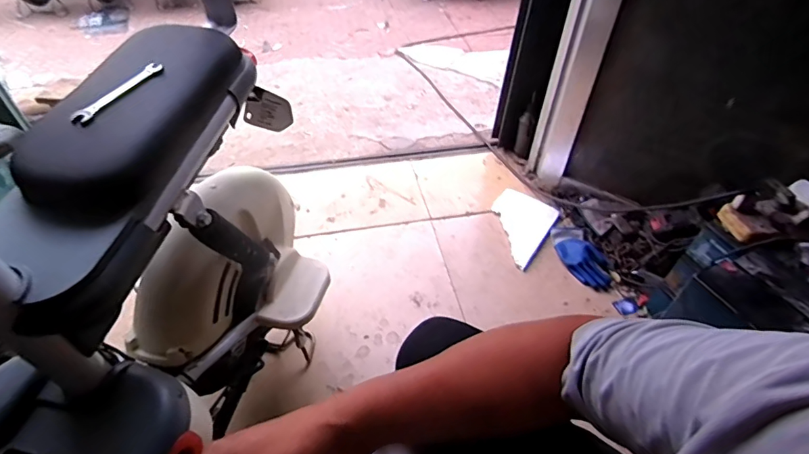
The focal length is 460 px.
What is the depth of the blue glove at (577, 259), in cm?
122.1
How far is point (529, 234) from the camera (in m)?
1.278
